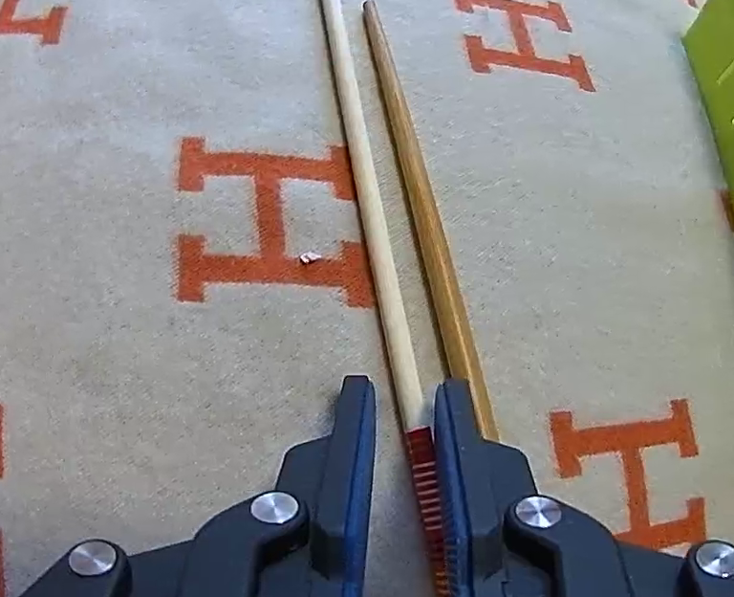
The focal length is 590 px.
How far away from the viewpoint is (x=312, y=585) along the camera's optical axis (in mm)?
73

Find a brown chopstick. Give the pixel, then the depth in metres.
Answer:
(417, 186), 0.149 metres

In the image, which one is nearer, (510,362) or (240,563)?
(240,563)

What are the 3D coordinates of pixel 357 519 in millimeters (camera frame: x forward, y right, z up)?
(83, -2, -33)

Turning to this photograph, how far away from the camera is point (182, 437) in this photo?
0.395 ft

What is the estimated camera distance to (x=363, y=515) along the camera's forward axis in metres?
0.086

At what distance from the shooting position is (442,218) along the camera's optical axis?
0.151 metres

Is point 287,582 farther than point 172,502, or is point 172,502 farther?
point 172,502

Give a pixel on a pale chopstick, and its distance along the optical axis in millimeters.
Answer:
(365, 175), 148 millimeters

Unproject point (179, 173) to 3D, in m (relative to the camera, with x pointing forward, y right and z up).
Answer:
(0.141, -0.048, 0.031)

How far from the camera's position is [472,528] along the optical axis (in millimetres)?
78

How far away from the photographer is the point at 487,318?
5.67 inches

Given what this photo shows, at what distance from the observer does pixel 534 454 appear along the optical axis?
0.134 m

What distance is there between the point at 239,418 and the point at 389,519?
3.9 centimetres

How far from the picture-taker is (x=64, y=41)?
0.147 m

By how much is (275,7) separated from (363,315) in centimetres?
10.2

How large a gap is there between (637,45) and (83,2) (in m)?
0.202

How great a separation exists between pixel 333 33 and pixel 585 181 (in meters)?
0.089

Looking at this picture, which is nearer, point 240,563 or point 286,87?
point 240,563
